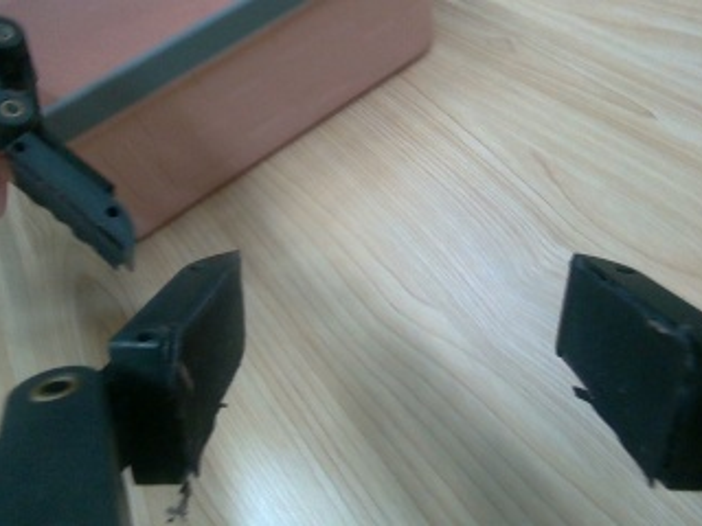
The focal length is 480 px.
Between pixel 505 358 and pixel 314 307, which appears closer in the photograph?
pixel 505 358

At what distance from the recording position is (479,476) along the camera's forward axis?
0.549ft

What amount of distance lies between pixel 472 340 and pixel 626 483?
7.0 centimetres

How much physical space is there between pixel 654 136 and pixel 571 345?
18.5cm

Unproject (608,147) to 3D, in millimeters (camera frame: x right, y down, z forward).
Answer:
(127, -57, 233)

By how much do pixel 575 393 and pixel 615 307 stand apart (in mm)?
104

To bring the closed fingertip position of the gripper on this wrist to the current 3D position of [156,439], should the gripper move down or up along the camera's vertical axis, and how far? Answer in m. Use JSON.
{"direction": "down", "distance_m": 0.020}

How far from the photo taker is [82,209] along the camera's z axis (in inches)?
4.84

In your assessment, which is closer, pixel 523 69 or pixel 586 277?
pixel 586 277

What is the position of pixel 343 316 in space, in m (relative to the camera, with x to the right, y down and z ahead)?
(-0.003, 0.024, 0.213)

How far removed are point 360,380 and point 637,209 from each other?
0.474 ft

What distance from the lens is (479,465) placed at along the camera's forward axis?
16.9 centimetres

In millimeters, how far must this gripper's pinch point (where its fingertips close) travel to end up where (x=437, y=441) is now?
91

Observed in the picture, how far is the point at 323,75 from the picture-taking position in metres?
0.260

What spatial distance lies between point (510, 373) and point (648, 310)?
0.114 m

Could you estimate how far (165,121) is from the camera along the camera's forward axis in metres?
0.220

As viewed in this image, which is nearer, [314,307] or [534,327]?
[534,327]

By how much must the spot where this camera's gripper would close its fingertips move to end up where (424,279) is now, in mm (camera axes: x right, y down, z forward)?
(23, 1, 102)

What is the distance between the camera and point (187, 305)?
79mm

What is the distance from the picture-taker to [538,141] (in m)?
0.244

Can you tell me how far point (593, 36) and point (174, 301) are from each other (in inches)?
11.74

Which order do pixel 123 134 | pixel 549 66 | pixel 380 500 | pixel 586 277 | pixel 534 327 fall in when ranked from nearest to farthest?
pixel 586 277 < pixel 380 500 < pixel 534 327 < pixel 123 134 < pixel 549 66

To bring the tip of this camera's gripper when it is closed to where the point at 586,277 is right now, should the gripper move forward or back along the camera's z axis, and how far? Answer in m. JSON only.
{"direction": "back", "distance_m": 0.021}

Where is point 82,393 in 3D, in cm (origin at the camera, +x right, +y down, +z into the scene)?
(-3.6, 1.7, 6.4)

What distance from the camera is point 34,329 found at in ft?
0.804

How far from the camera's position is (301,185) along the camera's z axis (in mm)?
262

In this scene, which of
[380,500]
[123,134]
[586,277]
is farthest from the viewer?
[123,134]
